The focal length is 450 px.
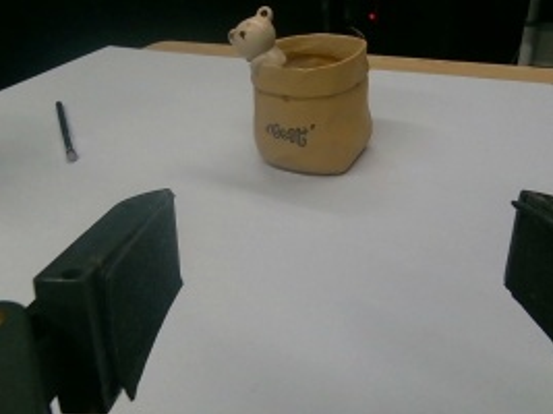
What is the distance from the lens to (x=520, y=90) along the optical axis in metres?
0.373

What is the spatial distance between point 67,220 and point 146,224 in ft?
0.851

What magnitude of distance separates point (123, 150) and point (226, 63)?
0.692ft

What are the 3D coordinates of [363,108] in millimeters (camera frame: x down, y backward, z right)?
(-66, -296, 58)

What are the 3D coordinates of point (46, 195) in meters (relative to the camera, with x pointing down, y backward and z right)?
(-0.009, -0.346, -0.171)

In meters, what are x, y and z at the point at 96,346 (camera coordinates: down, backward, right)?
(0.020, -0.067, -0.026)

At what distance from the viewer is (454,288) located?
0.211 metres

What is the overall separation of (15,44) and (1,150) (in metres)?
0.455

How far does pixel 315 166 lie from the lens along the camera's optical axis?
11.86 inches

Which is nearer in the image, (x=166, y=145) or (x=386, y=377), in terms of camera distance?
(x=386, y=377)

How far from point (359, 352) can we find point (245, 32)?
195 mm

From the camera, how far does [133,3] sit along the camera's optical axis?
3.023ft

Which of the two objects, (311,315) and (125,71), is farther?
(125,71)

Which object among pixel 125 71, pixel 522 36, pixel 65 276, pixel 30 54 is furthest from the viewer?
pixel 522 36

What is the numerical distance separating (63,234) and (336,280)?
184mm

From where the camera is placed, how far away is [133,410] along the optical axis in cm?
18.9

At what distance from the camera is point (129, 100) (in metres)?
0.490

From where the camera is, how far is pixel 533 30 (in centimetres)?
143.6

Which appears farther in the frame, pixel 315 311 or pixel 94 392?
pixel 315 311

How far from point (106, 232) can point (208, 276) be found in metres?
0.171

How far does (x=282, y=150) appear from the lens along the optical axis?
30.6 centimetres

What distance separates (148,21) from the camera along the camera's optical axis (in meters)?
0.954

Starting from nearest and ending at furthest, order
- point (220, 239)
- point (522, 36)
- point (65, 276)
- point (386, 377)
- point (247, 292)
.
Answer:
point (65, 276) → point (386, 377) → point (247, 292) → point (220, 239) → point (522, 36)
